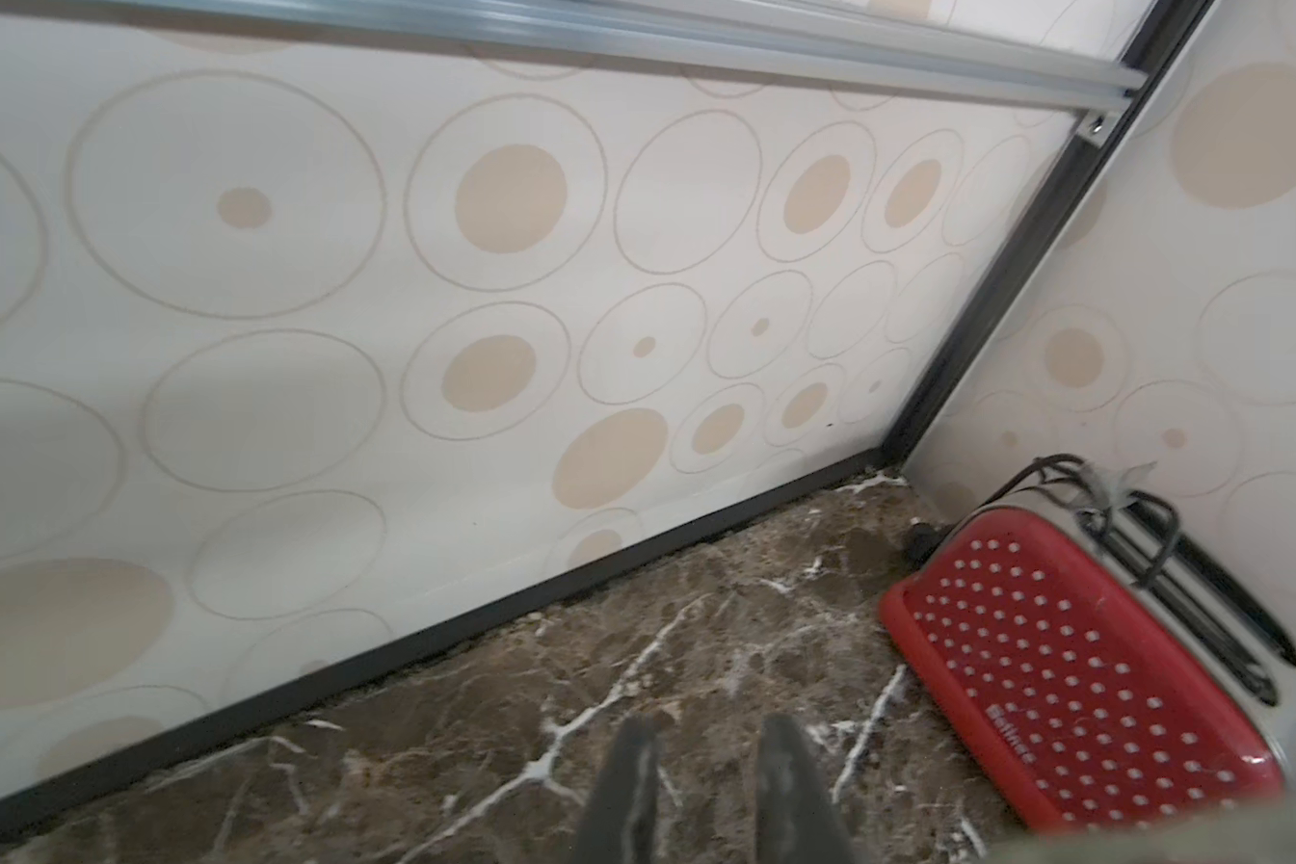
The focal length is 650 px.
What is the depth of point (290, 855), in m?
0.37
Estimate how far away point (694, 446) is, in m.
0.59
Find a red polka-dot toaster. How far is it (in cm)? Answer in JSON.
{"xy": [1135, 704], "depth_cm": 42.8}
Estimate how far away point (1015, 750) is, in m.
0.50
